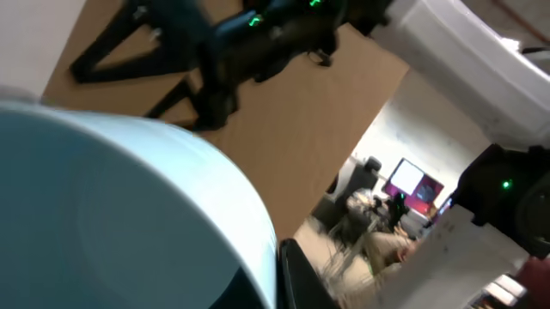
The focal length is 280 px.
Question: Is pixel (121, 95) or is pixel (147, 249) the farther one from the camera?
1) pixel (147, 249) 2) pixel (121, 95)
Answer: 2

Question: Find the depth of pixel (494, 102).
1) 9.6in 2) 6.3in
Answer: 1

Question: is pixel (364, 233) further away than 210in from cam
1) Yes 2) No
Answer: 2

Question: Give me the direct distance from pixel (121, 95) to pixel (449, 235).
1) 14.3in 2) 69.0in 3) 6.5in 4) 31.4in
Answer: 4

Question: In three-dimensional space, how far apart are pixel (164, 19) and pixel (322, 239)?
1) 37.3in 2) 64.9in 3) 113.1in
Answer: 3

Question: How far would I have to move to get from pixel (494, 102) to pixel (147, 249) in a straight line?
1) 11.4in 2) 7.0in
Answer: 1

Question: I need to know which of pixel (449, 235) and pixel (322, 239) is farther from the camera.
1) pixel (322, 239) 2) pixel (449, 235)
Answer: 1

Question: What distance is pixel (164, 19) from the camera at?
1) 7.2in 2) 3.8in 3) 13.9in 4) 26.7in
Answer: 1

